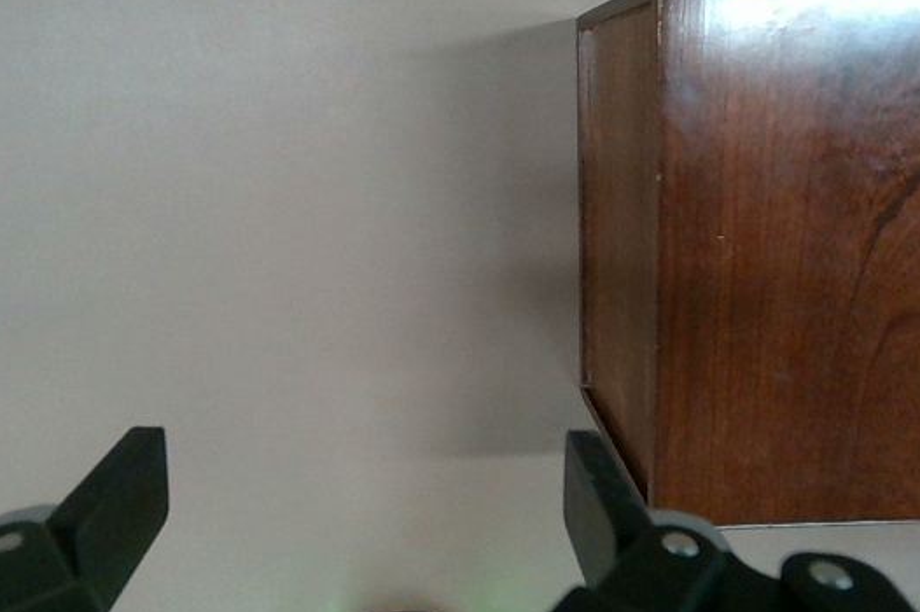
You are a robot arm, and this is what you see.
Forward distance along the tool axis, fingertips to the box near (x=787, y=238)?

~23.9 cm

Is the box near (x=787, y=238) to the gripper's left or to its right?

right

State the up/down offset of the box near (x=787, y=238) from the gripper's pointing line in the tool frame.

up: 2.5 cm

